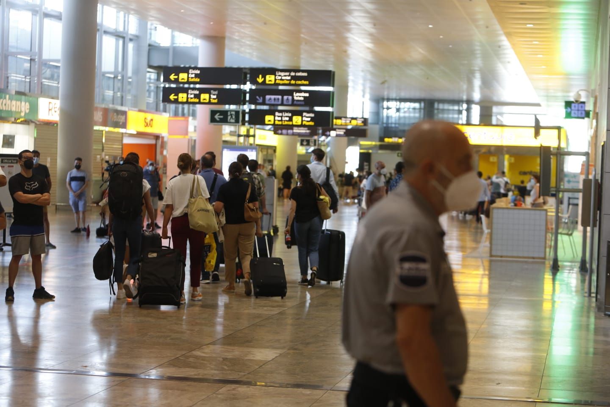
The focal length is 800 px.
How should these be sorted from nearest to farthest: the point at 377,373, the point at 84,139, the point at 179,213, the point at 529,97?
the point at 377,373 < the point at 179,213 < the point at 84,139 < the point at 529,97

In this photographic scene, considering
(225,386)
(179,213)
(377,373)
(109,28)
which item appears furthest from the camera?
(109,28)

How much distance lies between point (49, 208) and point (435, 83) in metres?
25.0

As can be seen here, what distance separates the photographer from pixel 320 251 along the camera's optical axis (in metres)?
11.3

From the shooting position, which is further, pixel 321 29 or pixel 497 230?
pixel 321 29

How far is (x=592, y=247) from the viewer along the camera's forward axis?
35.4 ft

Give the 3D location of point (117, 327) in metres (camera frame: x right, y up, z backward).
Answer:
(-1.84, -1.22, -7.80)

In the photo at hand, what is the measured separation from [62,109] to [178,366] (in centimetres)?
2058

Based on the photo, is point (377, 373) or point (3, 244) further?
point (3, 244)

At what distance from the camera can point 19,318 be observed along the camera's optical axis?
8117 millimetres

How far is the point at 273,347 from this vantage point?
7082mm

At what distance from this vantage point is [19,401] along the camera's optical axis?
16.9 feet

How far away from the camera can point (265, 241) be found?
11391 millimetres

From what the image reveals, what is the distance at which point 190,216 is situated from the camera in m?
9.20

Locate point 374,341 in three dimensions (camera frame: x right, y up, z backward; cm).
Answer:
(20, -40, -229)

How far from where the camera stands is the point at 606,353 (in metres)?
7.23

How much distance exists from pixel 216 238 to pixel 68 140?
50.5 feet

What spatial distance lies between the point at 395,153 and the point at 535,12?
4625cm

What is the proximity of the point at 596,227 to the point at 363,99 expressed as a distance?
46873 mm

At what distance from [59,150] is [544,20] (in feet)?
50.9

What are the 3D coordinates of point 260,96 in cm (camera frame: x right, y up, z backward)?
(-120, 289, -2155)

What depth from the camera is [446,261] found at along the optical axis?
2311 mm

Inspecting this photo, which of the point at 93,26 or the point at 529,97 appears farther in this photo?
the point at 529,97
